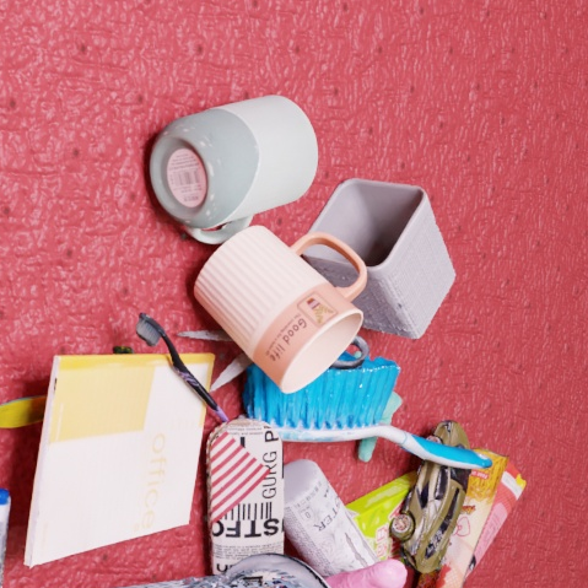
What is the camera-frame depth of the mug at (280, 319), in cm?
86.5
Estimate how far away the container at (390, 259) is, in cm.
98.9
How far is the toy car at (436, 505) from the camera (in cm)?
112.7
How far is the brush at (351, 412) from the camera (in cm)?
101.6
